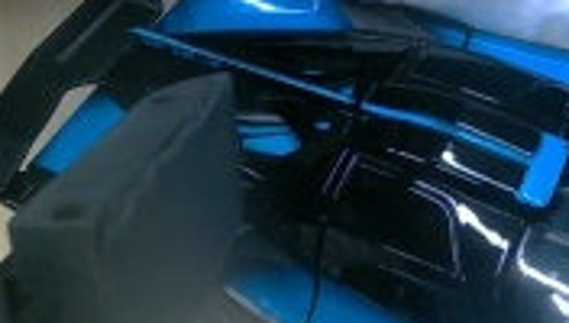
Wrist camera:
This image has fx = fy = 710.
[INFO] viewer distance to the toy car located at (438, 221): 9 cm
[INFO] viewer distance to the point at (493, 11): 11 cm
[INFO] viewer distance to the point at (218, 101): 9 cm
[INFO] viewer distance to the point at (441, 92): 10 cm
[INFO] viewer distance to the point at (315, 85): 10 cm
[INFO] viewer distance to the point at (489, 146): 9 cm
